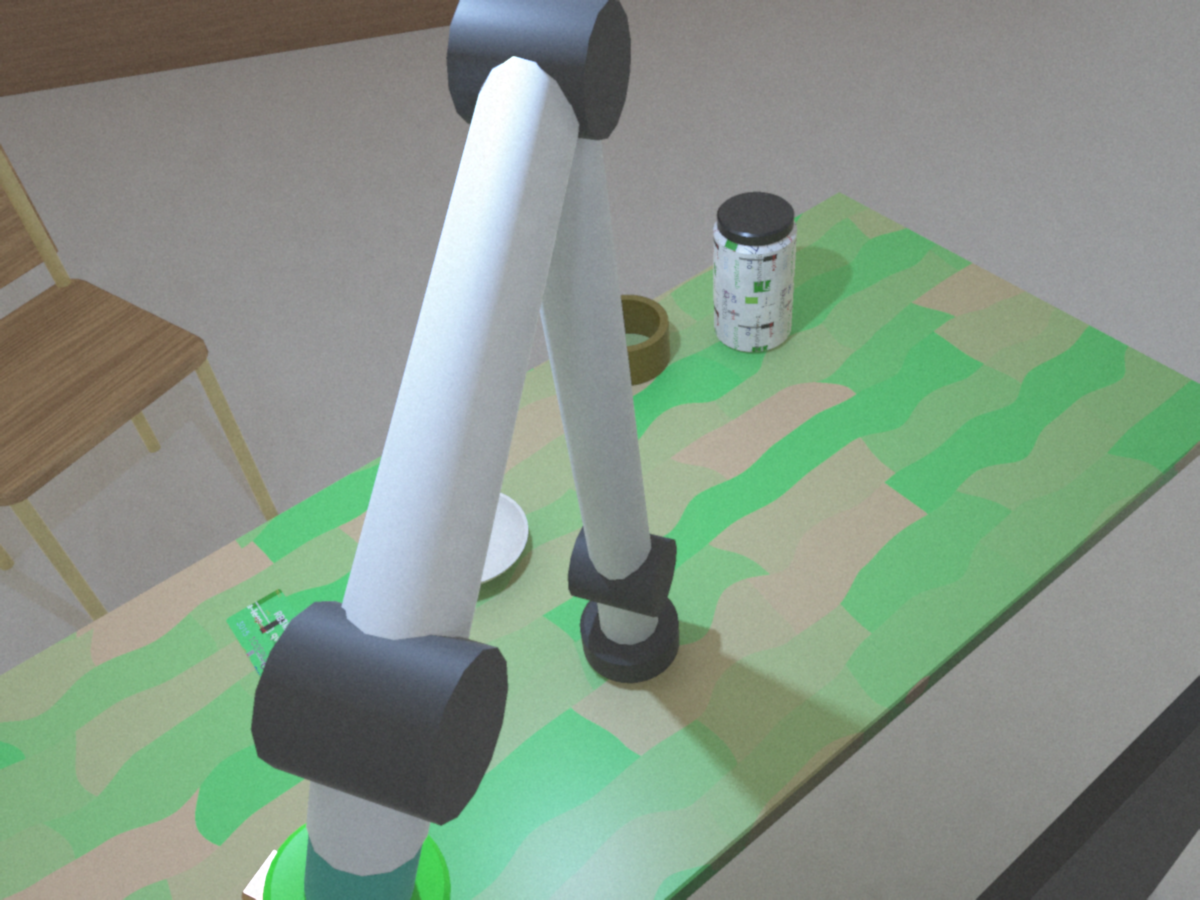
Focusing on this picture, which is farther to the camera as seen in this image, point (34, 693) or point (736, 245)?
point (736, 245)

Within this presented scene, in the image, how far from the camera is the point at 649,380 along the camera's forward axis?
3.741ft

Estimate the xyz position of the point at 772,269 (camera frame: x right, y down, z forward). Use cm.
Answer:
(17.1, -17.9, 107.5)

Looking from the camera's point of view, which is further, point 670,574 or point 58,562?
point 58,562

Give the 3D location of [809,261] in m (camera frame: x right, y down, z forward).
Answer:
(0.243, -0.219, 1.259)

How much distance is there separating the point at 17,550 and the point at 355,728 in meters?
2.185

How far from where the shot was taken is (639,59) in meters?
3.468

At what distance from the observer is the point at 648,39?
3557mm

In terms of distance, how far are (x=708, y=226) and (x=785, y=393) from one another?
1783mm

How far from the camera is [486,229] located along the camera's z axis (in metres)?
0.445

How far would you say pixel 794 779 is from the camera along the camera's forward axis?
82.3 centimetres

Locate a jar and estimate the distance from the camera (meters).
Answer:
[754,271], 1.074 meters

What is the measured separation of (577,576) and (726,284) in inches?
16.23

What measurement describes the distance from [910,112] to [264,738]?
3115 millimetres

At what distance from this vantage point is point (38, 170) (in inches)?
129.60

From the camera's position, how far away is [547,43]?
1.570 ft

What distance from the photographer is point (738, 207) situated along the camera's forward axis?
1.081 metres
